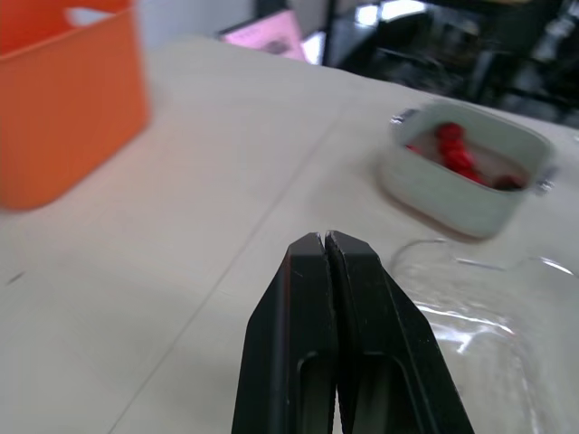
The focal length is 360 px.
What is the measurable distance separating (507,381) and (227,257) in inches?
9.70

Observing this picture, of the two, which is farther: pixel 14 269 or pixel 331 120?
pixel 331 120

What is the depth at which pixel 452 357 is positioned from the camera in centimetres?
27.4

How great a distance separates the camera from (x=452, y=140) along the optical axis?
0.41 metres

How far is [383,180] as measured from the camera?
1.302 feet

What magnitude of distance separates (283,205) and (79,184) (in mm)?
227

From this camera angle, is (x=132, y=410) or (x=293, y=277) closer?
(x=293, y=277)

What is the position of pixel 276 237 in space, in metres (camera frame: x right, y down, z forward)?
(-0.016, 0.021, 0.352)

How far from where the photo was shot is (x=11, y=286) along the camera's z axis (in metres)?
0.29

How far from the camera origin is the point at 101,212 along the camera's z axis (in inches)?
14.14

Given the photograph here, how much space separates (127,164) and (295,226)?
21.8 centimetres

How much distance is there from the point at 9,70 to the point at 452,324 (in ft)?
1.35

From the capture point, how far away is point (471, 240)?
0.36m

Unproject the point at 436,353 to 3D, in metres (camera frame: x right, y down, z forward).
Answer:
(0.024, 0.023, 0.060)

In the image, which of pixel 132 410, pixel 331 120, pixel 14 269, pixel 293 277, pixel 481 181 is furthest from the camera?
pixel 331 120

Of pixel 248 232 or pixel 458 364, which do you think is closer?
pixel 458 364

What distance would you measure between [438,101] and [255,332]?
1.442 ft

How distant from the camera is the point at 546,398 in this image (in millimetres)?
259

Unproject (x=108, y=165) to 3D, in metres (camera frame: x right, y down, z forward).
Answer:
(-0.217, -0.059, 0.415)

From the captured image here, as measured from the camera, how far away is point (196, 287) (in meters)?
0.30

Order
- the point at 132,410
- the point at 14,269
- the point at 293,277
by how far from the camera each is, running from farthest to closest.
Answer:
the point at 14,269 → the point at 132,410 → the point at 293,277

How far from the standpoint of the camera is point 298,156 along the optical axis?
1.475ft

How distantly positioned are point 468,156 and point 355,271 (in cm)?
37.4
